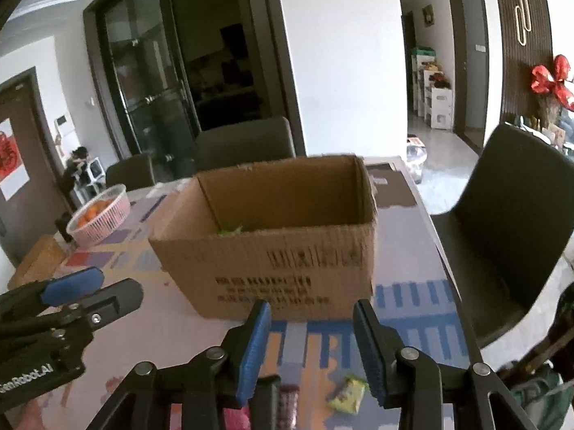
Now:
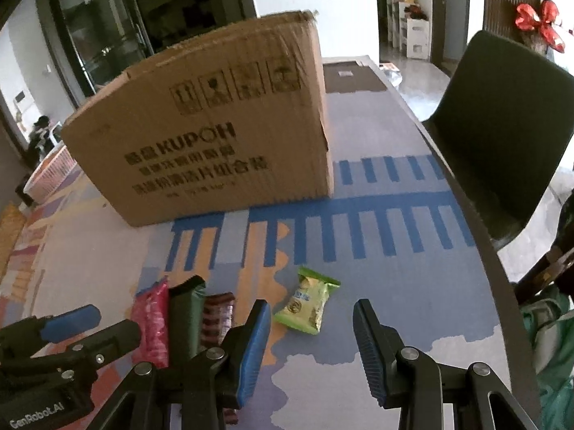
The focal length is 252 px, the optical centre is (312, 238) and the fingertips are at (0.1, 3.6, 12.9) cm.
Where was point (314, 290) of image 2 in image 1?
[356, 388]
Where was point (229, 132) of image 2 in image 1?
[306, 282]
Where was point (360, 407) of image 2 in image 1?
out of view
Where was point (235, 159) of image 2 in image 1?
[307, 296]
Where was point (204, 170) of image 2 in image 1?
[281, 298]
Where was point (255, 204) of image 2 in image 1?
[312, 319]
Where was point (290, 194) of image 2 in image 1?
[340, 316]
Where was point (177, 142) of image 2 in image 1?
[264, 280]
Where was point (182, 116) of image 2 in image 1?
[273, 268]
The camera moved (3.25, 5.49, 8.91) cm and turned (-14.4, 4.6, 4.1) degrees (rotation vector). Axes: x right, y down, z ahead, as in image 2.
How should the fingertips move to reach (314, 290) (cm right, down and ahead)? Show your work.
Same point in image 1: (356, 388)
Lens distortion: too large to triangulate
Estimated depth ~ 16.1 cm
Right of the camera = (x - centre x) * depth / focal length = (314 - 312) * 16.1 / 252 = 0.1 cm
Down from the camera = (y - centre y) * depth / focal length = (290 - 238) * 16.1 / 252 = 3.3 cm
From the fingertips = (right, down, depth) - fingertips = (0.1, 3.3, 16.1) - (0.1, 3.6, 12.9) = (0.0, -0.3, 3.2) cm
Would closing now pinch that exact spot? no
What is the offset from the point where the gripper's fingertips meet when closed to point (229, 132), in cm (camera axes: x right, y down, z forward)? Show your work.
Same point in image 1: (306, 282)
Lens distortion: too large to triangulate
Estimated depth ~ 15.5 cm
Right of the camera ~ -5.7 cm
Down from the camera ~ -7.2 cm
From the fingertips = (right, down, depth) - fingertips = (-5.7, -7.2, 15.5) - (0.1, 3.6, 12.9) = (-5.8, -10.8, 2.6) cm
Would closing now pinch that exact spot? no
